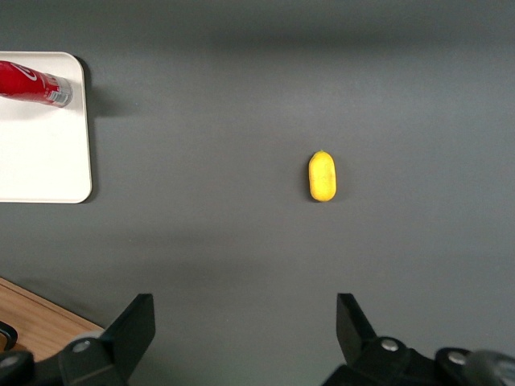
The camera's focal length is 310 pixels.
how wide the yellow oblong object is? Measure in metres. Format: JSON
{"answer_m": 0.044}
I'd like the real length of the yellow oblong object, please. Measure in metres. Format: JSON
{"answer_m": 0.086}
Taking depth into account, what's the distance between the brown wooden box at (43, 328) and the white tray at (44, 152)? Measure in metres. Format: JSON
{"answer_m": 0.319}
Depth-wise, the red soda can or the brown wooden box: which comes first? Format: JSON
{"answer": "red soda can"}
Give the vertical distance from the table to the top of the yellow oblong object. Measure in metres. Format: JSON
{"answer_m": 0.044}
